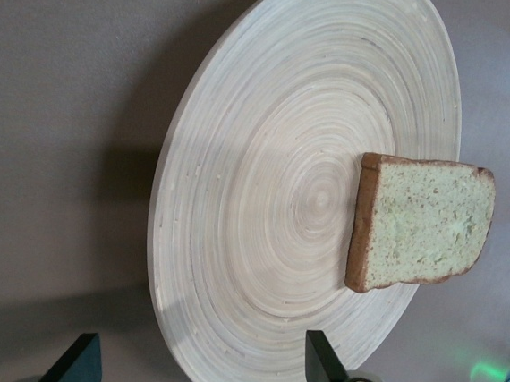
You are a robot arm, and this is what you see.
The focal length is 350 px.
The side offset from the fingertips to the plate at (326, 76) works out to 7.6 cm to the right.
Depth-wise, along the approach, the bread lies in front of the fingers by 13.1 cm.
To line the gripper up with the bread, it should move 17.6 cm to the right and 4.7 cm up.
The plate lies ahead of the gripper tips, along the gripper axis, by 7.5 cm.
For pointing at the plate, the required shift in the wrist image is up.
